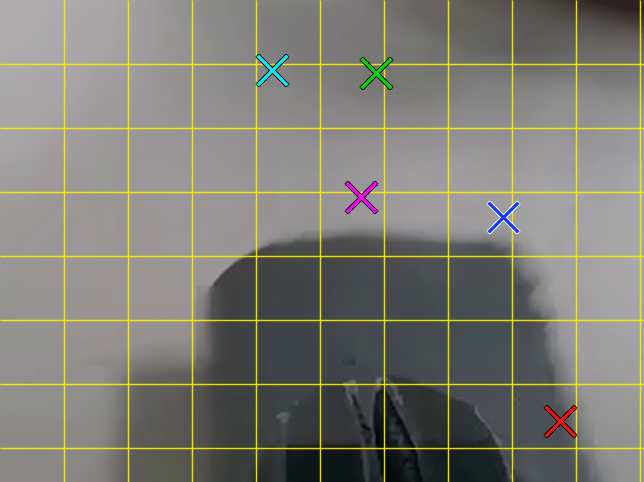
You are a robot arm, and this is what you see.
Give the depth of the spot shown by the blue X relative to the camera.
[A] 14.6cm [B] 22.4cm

B

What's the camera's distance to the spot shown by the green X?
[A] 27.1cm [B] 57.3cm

A

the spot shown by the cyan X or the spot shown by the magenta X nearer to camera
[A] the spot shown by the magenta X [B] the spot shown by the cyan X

A

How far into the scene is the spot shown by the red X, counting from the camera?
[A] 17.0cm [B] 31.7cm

A

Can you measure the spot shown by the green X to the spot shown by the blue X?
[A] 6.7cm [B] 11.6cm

A

